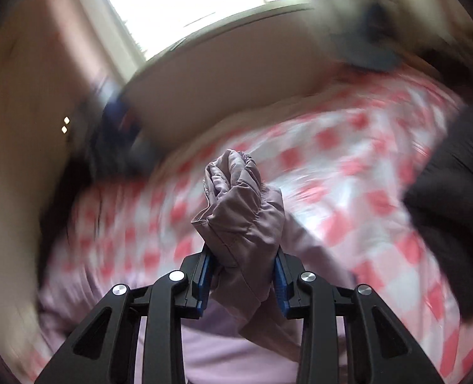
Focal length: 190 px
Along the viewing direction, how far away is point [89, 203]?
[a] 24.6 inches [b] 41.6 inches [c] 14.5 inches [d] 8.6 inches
a
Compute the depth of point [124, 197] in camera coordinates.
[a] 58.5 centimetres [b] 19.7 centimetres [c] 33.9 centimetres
a
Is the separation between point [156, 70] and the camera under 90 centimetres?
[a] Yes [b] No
a
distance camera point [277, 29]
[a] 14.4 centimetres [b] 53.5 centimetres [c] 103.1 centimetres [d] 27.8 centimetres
b
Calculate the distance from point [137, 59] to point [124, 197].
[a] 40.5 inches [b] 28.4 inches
b
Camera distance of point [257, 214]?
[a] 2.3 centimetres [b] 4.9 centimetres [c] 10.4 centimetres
c
